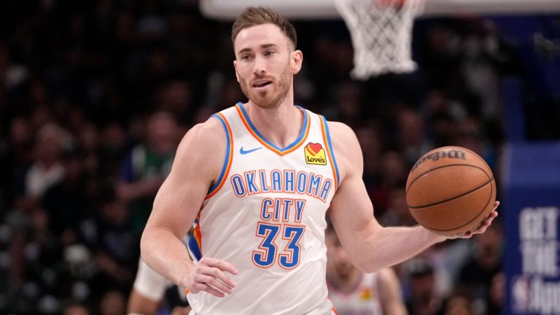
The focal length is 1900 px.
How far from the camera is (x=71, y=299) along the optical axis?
842 inches

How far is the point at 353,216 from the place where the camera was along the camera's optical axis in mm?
10344

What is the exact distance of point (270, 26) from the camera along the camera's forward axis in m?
9.84

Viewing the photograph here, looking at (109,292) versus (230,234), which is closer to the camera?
(230,234)

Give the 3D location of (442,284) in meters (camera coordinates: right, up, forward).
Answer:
(1.75, -1.36, 20.48)

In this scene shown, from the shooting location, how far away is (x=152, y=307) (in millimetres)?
12937

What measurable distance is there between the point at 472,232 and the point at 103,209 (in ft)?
48.0

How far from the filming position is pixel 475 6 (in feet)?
51.2

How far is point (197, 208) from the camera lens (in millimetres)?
9469

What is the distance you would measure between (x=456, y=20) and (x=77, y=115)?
549 cm

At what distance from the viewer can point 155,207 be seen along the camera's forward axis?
9.44 m

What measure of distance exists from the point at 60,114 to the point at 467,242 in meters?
8.22

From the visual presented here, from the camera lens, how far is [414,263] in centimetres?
1962

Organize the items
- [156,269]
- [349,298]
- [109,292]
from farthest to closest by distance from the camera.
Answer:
1. [109,292]
2. [349,298]
3. [156,269]

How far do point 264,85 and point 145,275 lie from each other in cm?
360

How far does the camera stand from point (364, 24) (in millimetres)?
16766

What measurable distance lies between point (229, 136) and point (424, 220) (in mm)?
1139

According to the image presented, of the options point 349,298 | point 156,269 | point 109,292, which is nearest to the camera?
point 156,269

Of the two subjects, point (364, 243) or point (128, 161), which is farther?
point (128, 161)

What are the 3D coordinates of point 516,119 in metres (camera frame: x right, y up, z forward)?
(2.34, 0.38, 18.80)

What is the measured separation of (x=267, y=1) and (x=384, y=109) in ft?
25.4

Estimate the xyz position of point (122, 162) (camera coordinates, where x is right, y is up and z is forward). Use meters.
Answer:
(-2.12, -0.07, 25.55)
